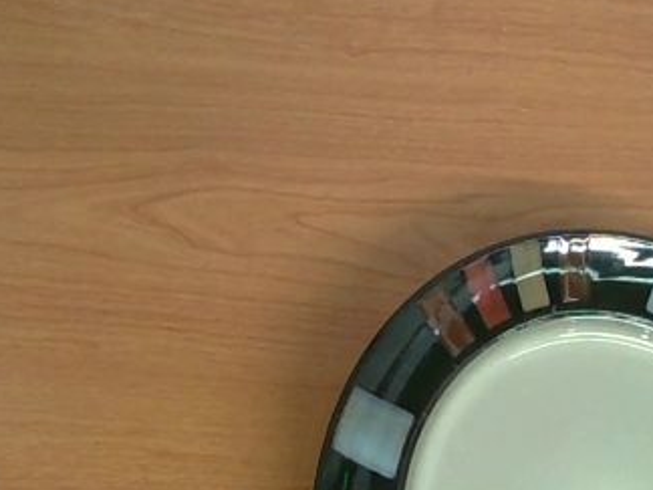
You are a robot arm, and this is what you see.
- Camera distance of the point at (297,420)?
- 31.7 centimetres
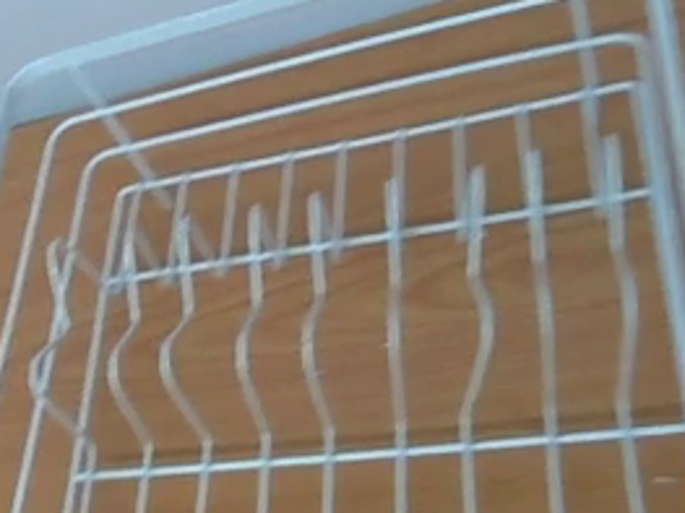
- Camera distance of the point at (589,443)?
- 42.8 centimetres
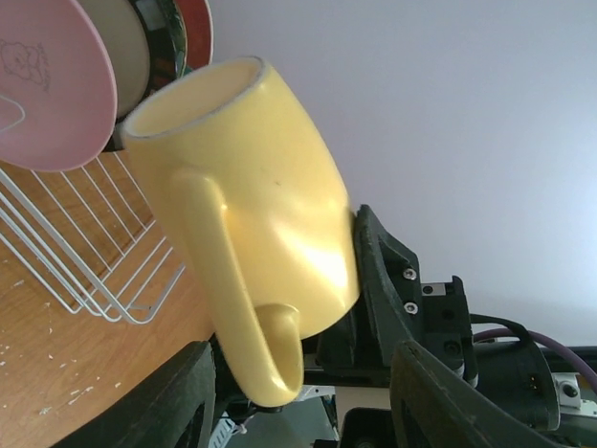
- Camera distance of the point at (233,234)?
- 12.5 centimetres
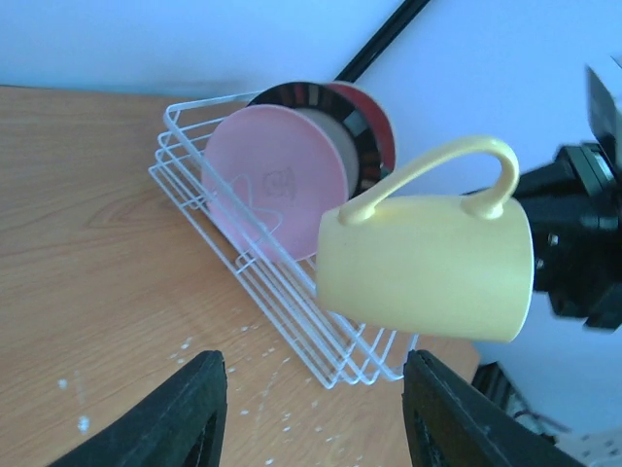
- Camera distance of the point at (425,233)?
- 18.9 centimetres
